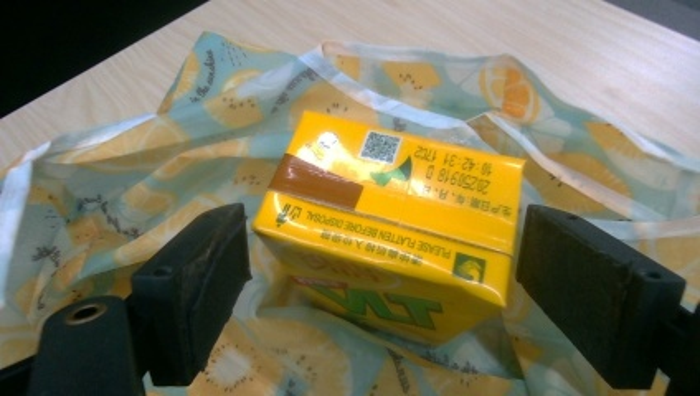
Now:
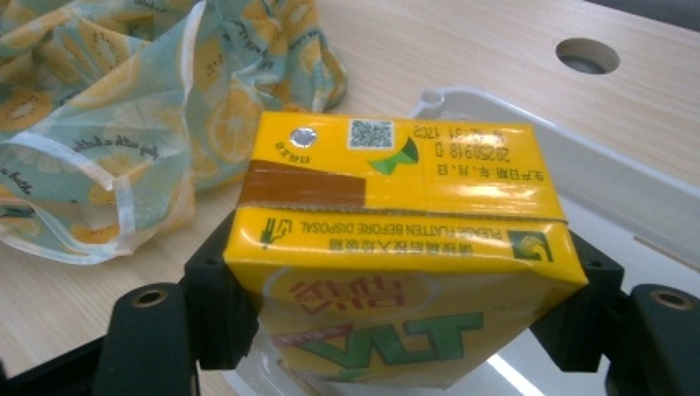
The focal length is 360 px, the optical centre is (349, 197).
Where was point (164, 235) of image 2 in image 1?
out of view
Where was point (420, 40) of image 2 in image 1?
out of view
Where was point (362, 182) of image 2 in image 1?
moved
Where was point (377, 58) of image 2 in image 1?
out of view
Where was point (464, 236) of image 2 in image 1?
moved
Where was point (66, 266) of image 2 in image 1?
out of view
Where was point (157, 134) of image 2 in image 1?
out of view
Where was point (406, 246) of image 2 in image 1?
moved
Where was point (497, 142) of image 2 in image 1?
moved
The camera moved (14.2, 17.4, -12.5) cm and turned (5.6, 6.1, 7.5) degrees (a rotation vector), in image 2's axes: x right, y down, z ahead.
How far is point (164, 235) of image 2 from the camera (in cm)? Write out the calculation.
In image 1: out of view, so can't triangulate
Depth ≈ 21.9 cm
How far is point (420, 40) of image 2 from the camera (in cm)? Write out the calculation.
In image 1: out of view, so can't triangulate
Depth ≈ 31.4 cm
